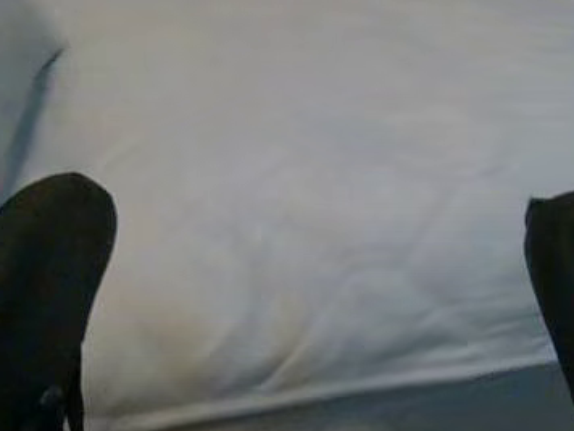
Query: how far apart point (133, 415) and point (318, 194)
(Unit: mm)
Result: approx. 196 millimetres
Query: how far apart point (320, 139) and point (384, 239)
(Unit: mm)
Result: approx. 119 millimetres
Query: how far apart point (305, 200) and point (447, 107)
(Unit: mm)
Result: approx. 181 millimetres
Query: What is the depth value of point (384, 239) (mm)?
Result: approx. 462 millimetres
Query: Determine whether point (305, 200) is positioned farther from the camera than point (133, 415). True or false?
Result: true
Query: Let me know the depth of point (318, 194). (Unit: mm)
Result: approx. 486 millimetres
Query: What's the depth of point (320, 139) in this frame (mm)?
Result: approx. 541 millimetres
Query: What's the range from the camera to point (447, 107) (mm)?
Result: approx. 578 millimetres
